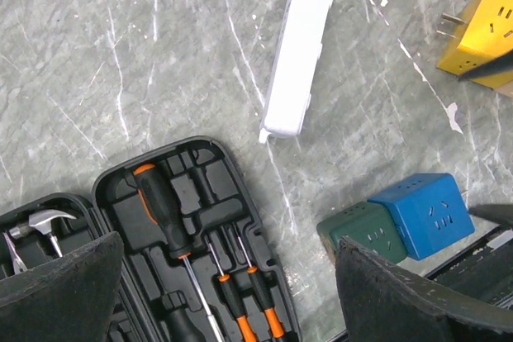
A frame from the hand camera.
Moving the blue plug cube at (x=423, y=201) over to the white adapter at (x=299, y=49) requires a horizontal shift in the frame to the left.
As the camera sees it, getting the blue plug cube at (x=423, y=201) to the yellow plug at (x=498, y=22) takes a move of 5.4 centimeters right, 14.7 centimeters up and 1.7 centimeters back.
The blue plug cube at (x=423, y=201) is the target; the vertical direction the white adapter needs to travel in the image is down.
